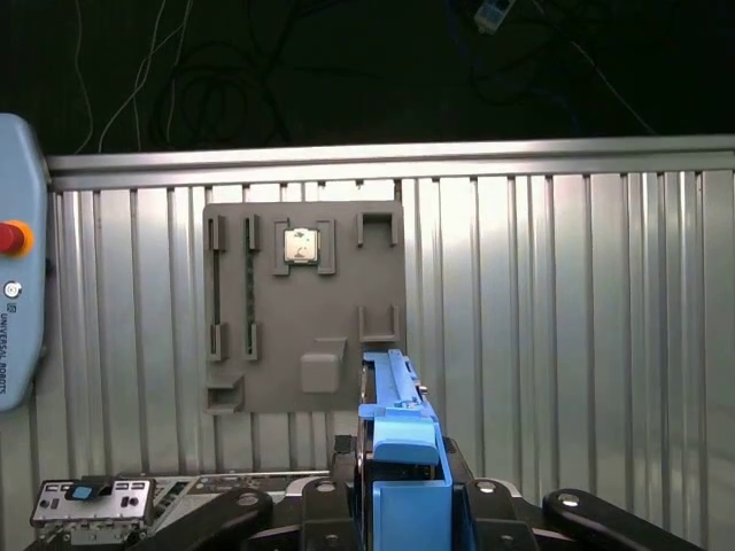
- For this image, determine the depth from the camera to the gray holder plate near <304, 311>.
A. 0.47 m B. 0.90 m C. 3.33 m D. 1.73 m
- A. 0.47 m
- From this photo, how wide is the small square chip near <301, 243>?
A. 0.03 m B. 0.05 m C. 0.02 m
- A. 0.03 m
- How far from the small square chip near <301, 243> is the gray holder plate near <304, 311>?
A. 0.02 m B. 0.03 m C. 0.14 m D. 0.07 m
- D. 0.07 m
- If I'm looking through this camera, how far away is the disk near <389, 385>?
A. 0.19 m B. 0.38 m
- A. 0.19 m
